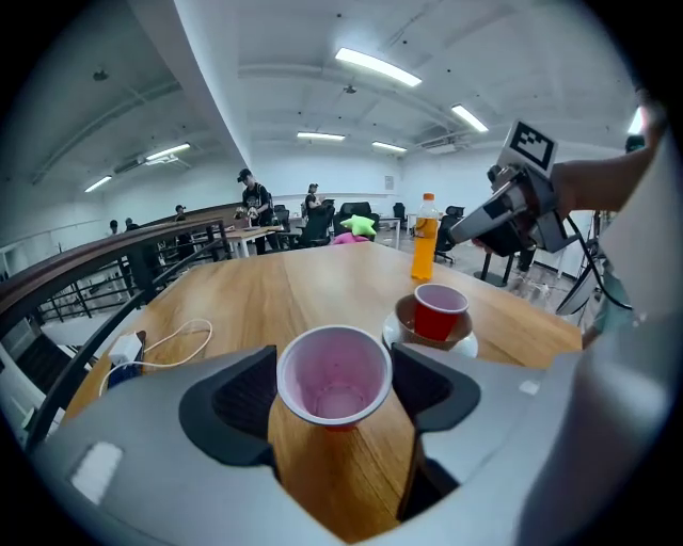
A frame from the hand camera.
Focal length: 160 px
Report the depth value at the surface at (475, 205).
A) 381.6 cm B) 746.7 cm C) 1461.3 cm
A
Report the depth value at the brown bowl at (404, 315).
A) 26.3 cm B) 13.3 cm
A
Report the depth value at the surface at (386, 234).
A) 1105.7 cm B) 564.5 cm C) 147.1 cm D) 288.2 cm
B
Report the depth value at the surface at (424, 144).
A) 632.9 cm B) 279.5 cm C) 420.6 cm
C
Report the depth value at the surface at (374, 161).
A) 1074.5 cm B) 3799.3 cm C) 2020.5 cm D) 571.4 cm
D
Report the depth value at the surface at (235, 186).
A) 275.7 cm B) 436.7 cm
B
